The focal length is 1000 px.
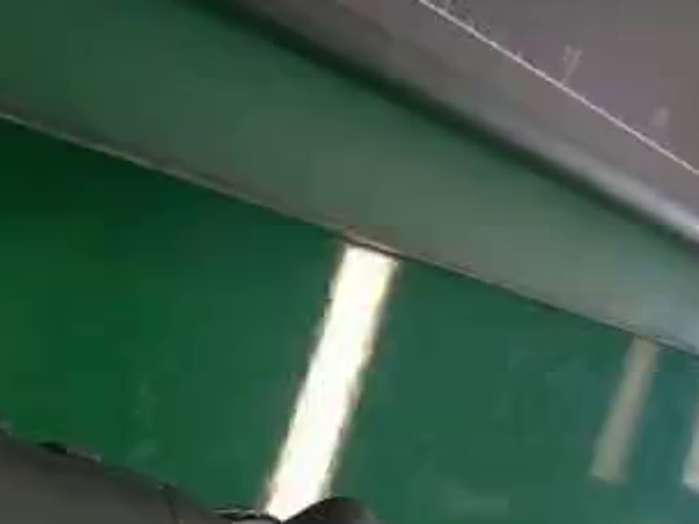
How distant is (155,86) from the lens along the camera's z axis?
23.7cm

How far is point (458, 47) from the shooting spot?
0.260 metres

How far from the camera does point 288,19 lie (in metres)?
0.234

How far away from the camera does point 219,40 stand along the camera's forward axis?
0.796 ft

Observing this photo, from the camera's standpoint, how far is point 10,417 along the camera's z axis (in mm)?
249

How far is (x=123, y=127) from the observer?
235 millimetres

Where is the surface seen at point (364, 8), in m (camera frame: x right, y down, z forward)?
(0.004, -0.060, 0.239)

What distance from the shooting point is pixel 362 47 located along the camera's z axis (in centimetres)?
24.4

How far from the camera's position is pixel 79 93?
0.744 ft

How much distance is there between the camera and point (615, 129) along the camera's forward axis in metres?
0.304

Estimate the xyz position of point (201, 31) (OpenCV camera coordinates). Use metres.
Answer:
(-0.033, -0.053, 0.239)
